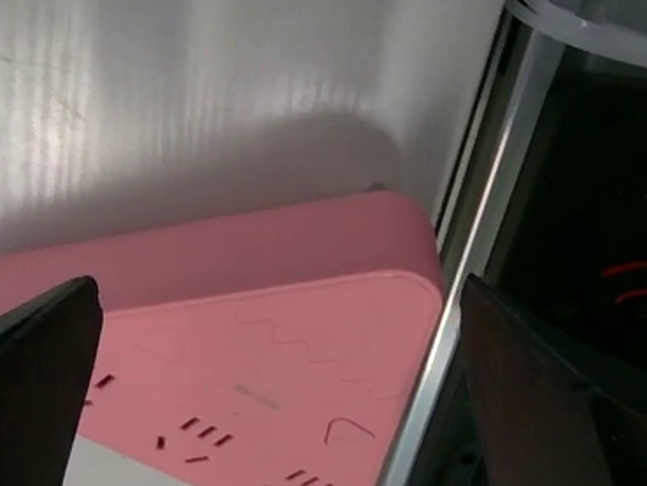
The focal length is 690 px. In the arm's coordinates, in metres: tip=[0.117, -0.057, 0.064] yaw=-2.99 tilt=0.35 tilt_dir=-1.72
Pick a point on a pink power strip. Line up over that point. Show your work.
Pink power strip: pixel (265, 337)
Going straight down, the gripper lands at: (268, 217)
Offset right in the picture ≈ -0.002 m
Offset up in the picture ≈ -0.028 m
Picture right, in the arm's axes = (cos(yaw), sin(yaw)) = (cos(-2.99), sin(-2.99)) = (-0.989, -0.151)
Picture up, in the arm's axes = (-sin(yaw), cos(yaw)) = (0.151, -0.989)
Move = offset right · picture right + offset up · picture up = -0.002 · (-0.989, -0.151) + (-0.028) · (0.151, -0.989) = (-0.002, 0.028) m
Target = tip + move = (0.117, -0.057) + (-0.002, 0.028) = (0.115, -0.029) m
Distance to move = √((-0.002)² + 0.028²) = 0.028 m
Lined up before moving (within 0.02 m)? 0.028 ≥ 0.02, so no
